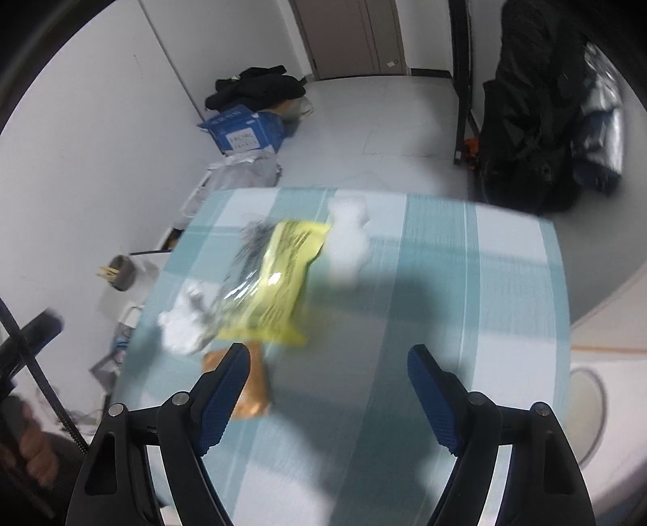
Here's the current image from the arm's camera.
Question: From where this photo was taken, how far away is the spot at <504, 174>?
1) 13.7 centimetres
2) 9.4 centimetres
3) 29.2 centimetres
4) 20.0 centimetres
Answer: 3

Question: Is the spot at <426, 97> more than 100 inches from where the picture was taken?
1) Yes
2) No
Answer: 2

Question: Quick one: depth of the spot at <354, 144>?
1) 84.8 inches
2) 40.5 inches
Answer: 2

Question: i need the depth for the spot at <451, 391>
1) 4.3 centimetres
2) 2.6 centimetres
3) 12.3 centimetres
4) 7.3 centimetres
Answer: 4

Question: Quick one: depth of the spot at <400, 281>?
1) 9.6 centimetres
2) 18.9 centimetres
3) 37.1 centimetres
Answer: 2

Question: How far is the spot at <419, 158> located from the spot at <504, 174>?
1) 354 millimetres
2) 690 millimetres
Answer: 2

